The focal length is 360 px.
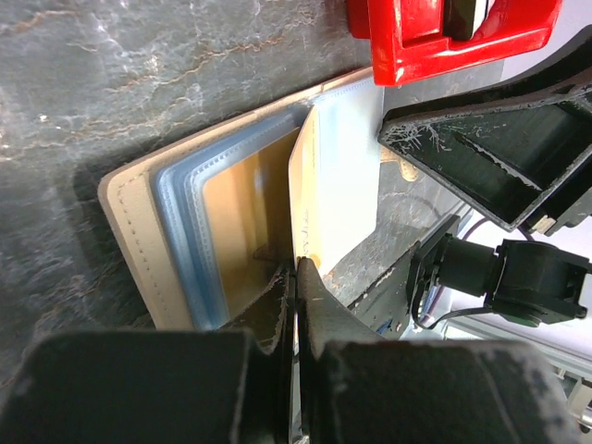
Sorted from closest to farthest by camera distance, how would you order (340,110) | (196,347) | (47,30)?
(196,347)
(47,30)
(340,110)

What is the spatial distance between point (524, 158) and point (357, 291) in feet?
0.46

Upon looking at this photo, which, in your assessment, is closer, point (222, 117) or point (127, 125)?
point (127, 125)

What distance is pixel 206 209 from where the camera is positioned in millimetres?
110

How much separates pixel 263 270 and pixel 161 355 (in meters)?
0.11

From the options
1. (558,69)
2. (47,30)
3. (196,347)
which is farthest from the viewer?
(558,69)

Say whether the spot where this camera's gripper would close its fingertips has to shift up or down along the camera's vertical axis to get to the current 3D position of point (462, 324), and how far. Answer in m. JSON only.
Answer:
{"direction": "down", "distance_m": 0.188}

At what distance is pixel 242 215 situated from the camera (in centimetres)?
12.6

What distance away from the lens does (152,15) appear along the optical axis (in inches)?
3.49

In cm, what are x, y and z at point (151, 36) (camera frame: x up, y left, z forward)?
(4.7, 3.8, 9.0)

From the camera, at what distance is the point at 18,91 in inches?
2.78

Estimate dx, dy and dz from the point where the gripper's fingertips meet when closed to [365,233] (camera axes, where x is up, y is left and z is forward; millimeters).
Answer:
(13, -42, 78)

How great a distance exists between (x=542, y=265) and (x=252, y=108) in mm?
374

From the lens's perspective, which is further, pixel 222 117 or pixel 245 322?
pixel 222 117

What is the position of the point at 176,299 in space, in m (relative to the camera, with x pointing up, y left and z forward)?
(-0.023, 0.038, 0.111)

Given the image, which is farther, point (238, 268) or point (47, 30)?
point (238, 268)

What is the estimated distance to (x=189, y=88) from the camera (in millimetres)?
103

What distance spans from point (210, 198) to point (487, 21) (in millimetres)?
131

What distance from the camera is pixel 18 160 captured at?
73mm

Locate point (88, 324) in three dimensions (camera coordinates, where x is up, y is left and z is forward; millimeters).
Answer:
(-27, 57, 95)

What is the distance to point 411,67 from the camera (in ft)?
0.46

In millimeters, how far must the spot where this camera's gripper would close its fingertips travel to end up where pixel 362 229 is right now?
84

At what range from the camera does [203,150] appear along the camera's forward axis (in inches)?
4.12

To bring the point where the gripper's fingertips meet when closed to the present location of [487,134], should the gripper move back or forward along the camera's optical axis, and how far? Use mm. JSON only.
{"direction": "forward", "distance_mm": 25}

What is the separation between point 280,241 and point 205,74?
70 millimetres

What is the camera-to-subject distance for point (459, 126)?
0.18 meters

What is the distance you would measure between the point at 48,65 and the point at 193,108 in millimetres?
38
